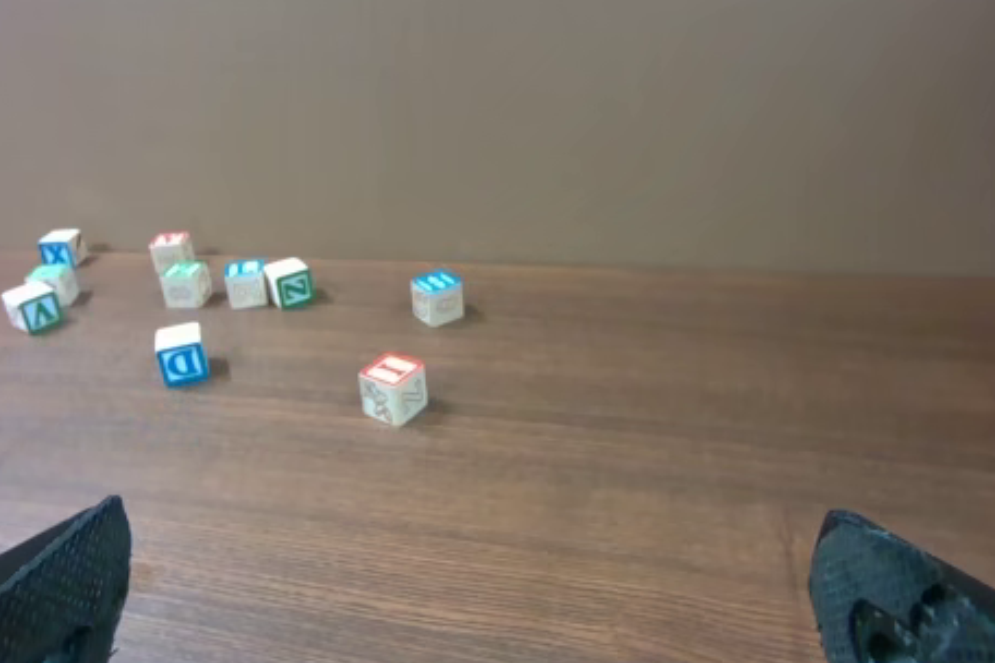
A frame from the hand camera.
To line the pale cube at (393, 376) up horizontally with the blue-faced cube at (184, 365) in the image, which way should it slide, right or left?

left

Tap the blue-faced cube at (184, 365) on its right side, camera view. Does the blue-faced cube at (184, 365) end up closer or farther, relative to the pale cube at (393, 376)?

farther

